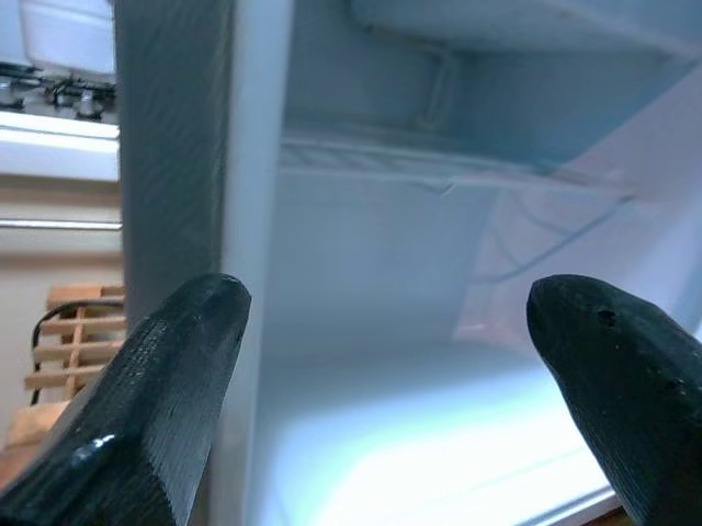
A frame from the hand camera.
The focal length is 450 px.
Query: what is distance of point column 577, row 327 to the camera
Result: 8.1 centimetres.
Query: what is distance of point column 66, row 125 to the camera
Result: 47.8 centimetres.
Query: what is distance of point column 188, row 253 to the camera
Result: 11.4 centimetres.
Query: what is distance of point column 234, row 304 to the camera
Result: 9.7 centimetres.
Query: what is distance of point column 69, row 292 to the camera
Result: 48.8 centimetres.
